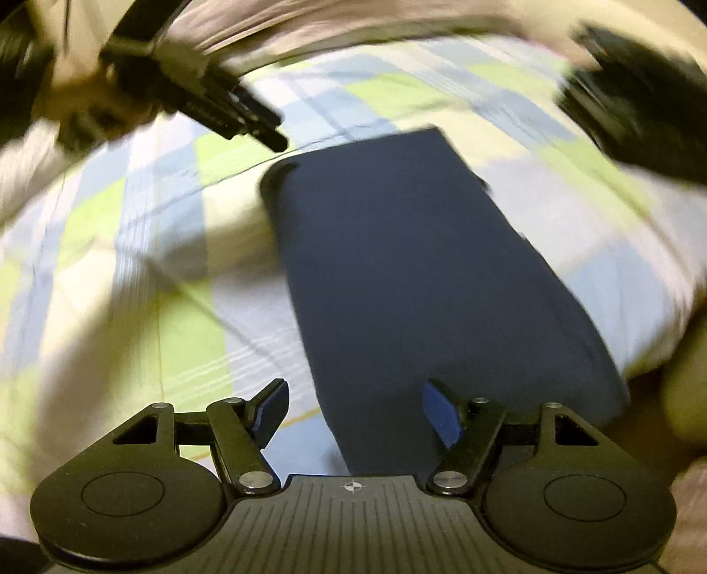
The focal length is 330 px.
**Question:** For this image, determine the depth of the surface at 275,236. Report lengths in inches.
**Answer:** Depth: 11.2 in.

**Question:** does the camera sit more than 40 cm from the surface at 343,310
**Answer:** no

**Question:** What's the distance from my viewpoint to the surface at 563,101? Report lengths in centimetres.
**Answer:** Approximately 44.1 cm.

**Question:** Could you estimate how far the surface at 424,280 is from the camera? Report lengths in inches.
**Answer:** Somewhere near 9.9 in.

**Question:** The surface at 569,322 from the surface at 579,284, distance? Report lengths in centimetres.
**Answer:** That's roughly 5.7 cm.

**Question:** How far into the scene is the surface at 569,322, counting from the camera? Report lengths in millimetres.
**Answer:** Depth: 226 mm.

